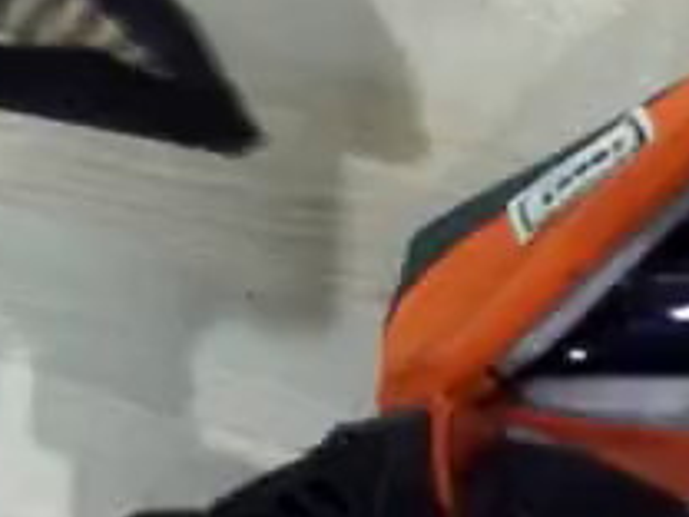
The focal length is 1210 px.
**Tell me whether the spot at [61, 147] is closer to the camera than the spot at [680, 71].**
No.

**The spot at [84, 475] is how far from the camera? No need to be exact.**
About 354 mm.

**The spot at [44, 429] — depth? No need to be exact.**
About 358 mm.

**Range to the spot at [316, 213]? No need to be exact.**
About 330 mm.

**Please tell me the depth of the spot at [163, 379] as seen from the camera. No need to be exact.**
About 346 mm.

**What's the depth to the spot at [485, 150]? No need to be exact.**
About 315 mm.

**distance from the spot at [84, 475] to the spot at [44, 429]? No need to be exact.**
About 18 mm.

